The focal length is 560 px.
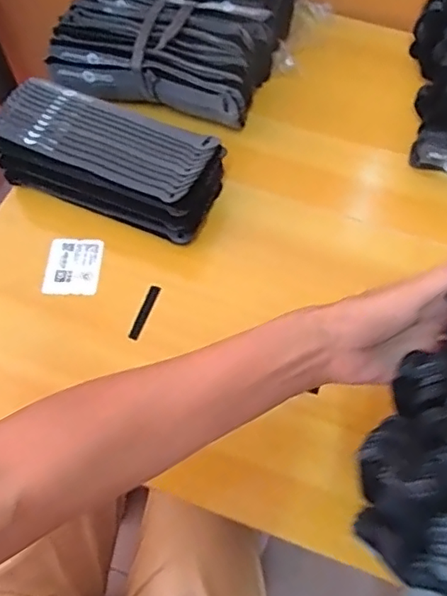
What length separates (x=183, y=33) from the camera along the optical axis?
0.558 meters

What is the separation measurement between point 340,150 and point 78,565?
490 millimetres

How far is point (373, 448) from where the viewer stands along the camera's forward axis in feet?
1.048

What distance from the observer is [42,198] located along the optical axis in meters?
0.564

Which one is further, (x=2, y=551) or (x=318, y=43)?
(x=318, y=43)

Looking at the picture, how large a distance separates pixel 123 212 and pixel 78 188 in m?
0.047

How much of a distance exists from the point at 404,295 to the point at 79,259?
1.028 feet

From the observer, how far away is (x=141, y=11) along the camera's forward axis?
57.0 centimetres

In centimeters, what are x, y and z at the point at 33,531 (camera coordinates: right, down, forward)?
(-10.2, 12.5, 31.3)

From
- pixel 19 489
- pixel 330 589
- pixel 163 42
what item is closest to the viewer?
pixel 19 489

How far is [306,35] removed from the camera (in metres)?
0.658

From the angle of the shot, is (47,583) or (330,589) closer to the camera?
(47,583)

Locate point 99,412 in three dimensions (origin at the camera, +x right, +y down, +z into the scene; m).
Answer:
(-0.070, 0.064, 0.323)

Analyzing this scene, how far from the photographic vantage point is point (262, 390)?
35.0 centimetres

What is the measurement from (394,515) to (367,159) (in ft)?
1.386

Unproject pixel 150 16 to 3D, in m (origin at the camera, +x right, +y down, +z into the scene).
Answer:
(-0.075, -0.288, 0.562)

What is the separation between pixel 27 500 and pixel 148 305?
0.239m

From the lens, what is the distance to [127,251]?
1.825 ft

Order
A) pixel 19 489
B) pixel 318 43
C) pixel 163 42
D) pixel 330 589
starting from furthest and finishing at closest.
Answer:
1. pixel 330 589
2. pixel 318 43
3. pixel 163 42
4. pixel 19 489

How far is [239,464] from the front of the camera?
500 mm

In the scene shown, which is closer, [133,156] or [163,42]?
[133,156]

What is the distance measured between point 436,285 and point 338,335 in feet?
0.222

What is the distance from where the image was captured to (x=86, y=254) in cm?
53.4
